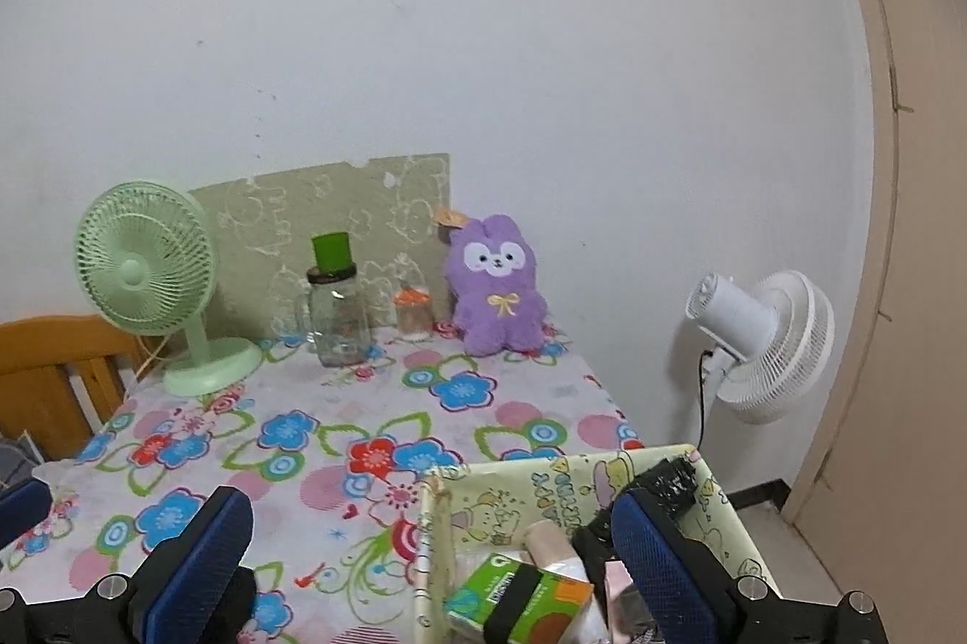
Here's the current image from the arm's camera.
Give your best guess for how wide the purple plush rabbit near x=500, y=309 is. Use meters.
Approximately 0.120 metres.

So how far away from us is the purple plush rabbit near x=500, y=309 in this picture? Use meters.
I'd say 0.626 metres.

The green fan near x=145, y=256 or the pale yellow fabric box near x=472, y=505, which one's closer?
The pale yellow fabric box sits closer.

